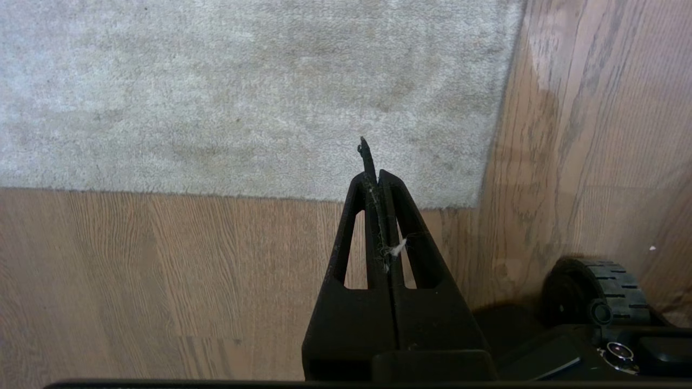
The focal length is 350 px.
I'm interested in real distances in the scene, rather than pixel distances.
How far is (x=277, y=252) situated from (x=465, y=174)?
306mm

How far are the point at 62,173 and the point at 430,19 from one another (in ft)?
1.80

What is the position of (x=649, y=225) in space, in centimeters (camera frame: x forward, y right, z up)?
(51.7, 45.0, -3.6)

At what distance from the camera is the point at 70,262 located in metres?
0.58

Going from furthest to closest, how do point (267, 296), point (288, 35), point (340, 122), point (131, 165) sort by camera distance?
point (267, 296), point (131, 165), point (340, 122), point (288, 35)

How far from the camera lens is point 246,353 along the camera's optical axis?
2.118ft

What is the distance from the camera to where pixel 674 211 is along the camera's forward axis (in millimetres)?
507

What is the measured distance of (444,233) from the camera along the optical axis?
0.54 metres

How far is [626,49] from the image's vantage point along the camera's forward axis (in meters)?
0.42

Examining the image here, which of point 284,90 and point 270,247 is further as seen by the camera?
point 270,247

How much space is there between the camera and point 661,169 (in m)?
0.48

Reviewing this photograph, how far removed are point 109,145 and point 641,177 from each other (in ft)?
2.45

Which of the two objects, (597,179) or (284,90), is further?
(597,179)

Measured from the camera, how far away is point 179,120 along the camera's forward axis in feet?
1.53

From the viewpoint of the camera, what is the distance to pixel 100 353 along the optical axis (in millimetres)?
660

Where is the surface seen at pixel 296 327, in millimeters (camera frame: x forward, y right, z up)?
(617, -88, -223)

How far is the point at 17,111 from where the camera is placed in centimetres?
47.4

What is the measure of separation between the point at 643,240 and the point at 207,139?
657mm

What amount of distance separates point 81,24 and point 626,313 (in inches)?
29.66

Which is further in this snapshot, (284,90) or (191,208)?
(191,208)

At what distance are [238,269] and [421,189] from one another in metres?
0.32

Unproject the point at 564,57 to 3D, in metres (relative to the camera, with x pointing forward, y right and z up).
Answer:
(0.430, 0.270, 0.178)

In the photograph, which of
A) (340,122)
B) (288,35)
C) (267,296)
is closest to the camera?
(288,35)
